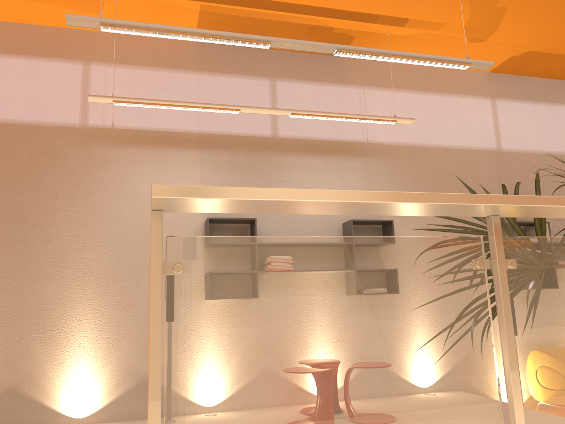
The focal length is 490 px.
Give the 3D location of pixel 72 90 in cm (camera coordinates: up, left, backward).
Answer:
(121, 211, -491)

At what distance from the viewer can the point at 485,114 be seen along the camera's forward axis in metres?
6.20

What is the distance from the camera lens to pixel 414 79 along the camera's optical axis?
19.7ft

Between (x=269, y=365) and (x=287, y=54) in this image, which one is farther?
(x=287, y=54)

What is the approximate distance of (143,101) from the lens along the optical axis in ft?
14.4

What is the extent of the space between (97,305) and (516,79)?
227 inches

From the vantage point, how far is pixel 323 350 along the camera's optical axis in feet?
4.29

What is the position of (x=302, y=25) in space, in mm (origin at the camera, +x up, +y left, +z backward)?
(1952, -205, -5129)

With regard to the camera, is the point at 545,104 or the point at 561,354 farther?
the point at 545,104

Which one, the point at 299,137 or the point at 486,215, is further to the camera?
the point at 299,137

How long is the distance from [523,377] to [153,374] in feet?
3.50

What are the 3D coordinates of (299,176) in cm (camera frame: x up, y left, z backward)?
(38, -19, -537)

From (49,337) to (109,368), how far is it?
605 millimetres

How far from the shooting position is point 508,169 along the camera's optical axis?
6.12 metres

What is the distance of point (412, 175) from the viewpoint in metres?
5.75

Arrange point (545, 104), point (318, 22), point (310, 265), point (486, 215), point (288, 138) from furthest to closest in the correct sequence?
point (545, 104), point (288, 138), point (318, 22), point (486, 215), point (310, 265)

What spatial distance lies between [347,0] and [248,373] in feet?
14.2

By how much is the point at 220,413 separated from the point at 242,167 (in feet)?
13.6

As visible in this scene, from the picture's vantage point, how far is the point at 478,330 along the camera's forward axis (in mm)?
1440

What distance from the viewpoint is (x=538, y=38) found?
557 centimetres

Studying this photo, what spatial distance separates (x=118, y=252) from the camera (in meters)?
4.72

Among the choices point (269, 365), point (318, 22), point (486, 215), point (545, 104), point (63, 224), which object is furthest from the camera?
point (545, 104)

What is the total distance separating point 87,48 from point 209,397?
15.5 feet
